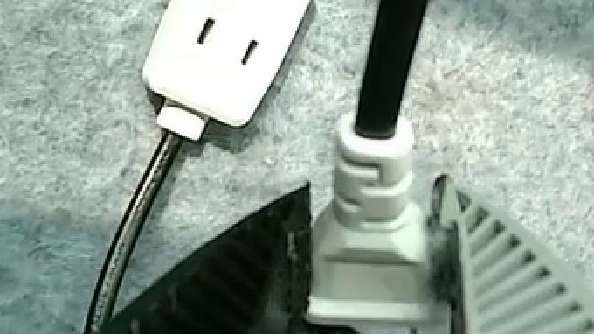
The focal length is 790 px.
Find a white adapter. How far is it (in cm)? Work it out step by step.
Location: (240, 4)
Edge pixels: (170, 3), (284, 57)
Span in the image = sqrt((284 - 170)^2 + (57 - 3)^2) = 126 px
Real span ≈ 3.1 cm
Depth = focal length * real span / span in the image = 790 * 3.1 / 126 = 19.4 cm
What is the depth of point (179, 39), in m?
0.193
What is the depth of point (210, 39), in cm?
19.4
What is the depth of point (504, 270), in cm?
10.9
